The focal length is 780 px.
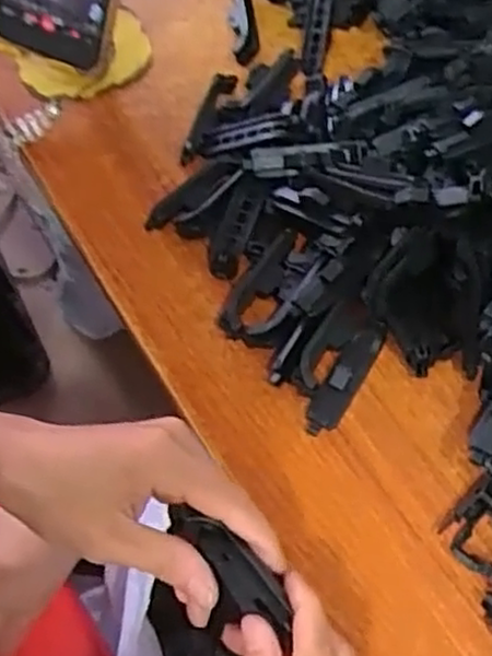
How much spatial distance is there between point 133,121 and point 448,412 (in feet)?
0.948

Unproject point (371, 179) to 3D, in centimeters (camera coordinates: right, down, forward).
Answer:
(7.1, -8.3, 43.1)

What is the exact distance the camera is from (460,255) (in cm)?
39.3

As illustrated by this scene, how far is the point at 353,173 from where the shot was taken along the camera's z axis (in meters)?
0.442

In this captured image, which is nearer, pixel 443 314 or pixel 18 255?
pixel 443 314

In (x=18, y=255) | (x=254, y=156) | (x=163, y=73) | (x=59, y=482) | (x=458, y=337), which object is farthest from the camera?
(x=18, y=255)

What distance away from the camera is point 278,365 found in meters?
0.429

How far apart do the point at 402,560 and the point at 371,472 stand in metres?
0.047

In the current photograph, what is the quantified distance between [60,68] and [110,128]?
49 mm

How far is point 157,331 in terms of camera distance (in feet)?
1.493

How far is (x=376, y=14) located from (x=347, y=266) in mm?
228

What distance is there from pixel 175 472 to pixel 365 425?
126mm

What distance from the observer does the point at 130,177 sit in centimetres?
51.3

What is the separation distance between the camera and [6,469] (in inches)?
13.53

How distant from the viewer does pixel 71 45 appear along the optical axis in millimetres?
513

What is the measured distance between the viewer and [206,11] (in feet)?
1.887

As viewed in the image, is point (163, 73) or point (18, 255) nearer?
point (163, 73)

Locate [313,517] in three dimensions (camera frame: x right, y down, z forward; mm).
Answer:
(35, 96, 395)

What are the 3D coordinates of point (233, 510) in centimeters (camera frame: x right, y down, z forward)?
(-0.5, 7.8, 33.7)

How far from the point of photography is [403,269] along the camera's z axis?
0.423m

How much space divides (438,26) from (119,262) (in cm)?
26.4

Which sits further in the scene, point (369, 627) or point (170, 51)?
point (170, 51)

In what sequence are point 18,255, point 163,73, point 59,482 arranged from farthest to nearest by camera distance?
1. point 18,255
2. point 163,73
3. point 59,482
